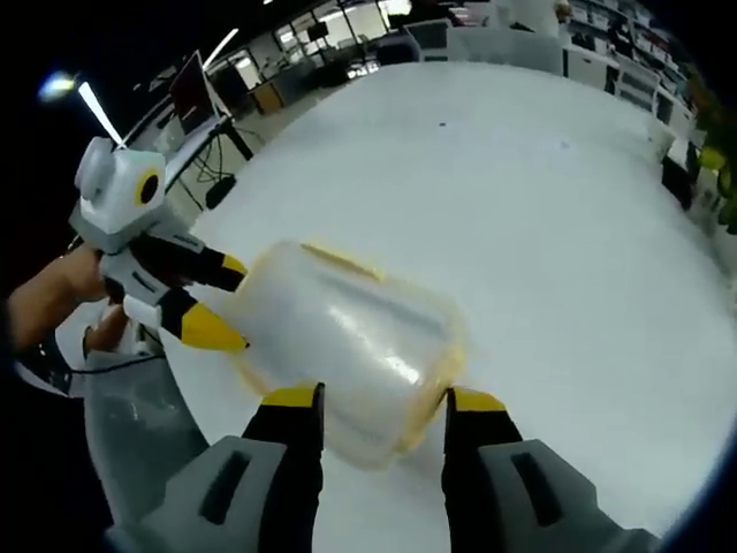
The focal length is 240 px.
Please tell me whether point column 298, row 93 or point column 441, row 441 is farther from the camera.
Point column 298, row 93
Compute the depth of point column 425, row 469 in camera coordinates. Measure in cm.
14.2 cm
Estimate the camera's range to point column 320, row 187. Measure in cm.
34.4 cm
Tell me how far into the scene point column 313, row 407 sits, measured from the camera. Measure in cm.
8.4 cm
What's the distance from my viewpoint to point column 551, row 403 in cm?
13.5 cm
Estimate the camera's range to point column 228, row 307. Measure in cm.
28.0 cm
